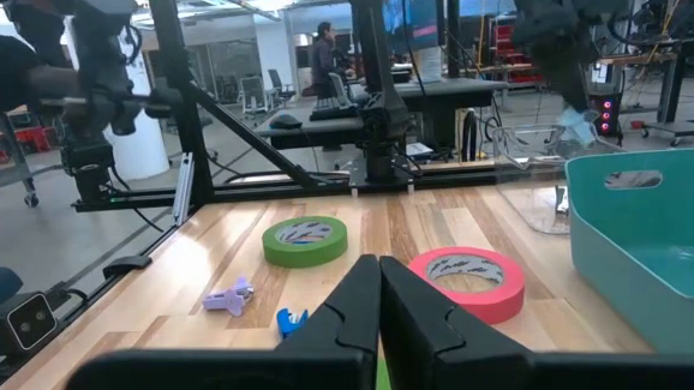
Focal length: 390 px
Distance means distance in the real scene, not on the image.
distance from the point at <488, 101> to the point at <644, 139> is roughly 336.6 cm
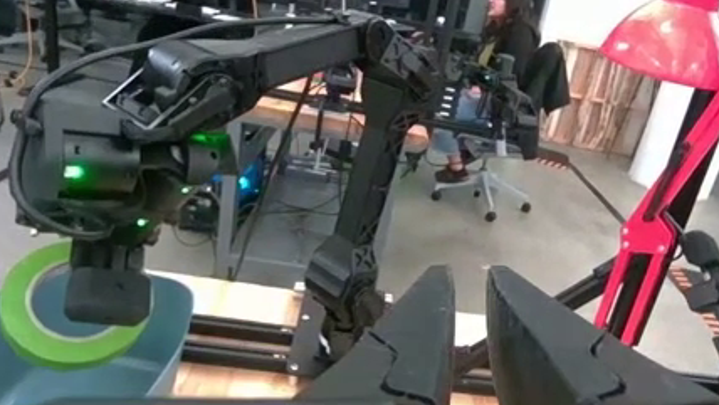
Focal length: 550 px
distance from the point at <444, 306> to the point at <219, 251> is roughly 209.1 cm
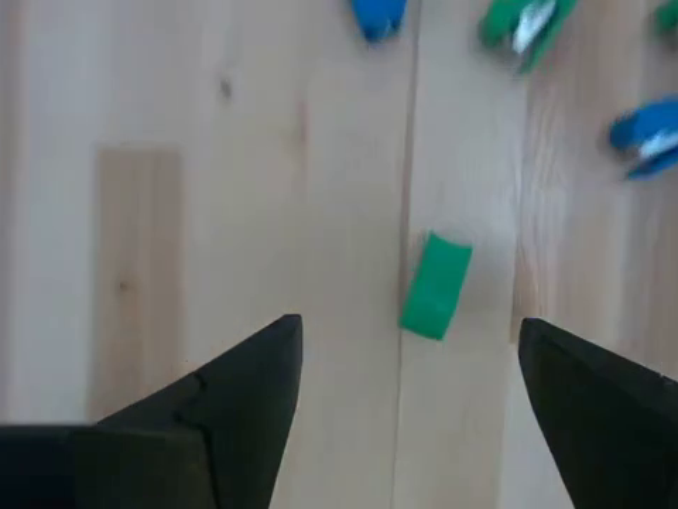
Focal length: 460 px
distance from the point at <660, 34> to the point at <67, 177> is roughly 24.8 cm
